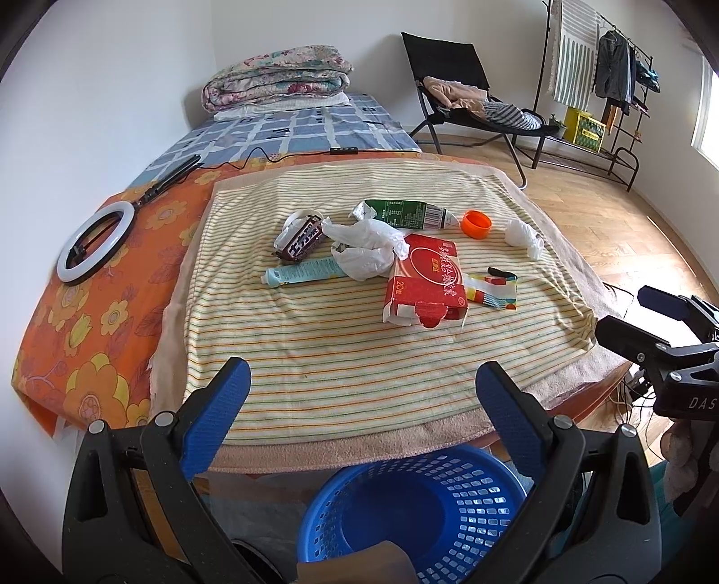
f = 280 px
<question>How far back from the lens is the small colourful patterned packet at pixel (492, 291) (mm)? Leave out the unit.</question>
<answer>313</answer>
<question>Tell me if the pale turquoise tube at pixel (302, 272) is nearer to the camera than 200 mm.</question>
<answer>No.</answer>
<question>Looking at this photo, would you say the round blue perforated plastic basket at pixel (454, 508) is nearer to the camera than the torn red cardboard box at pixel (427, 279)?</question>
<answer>No.</answer>
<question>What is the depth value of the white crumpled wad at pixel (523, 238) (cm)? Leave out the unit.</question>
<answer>36.9</answer>
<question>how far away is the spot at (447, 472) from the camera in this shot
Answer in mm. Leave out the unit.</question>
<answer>318</answer>
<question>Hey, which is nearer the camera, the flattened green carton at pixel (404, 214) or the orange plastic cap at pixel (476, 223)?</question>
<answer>flattened green carton</answer>
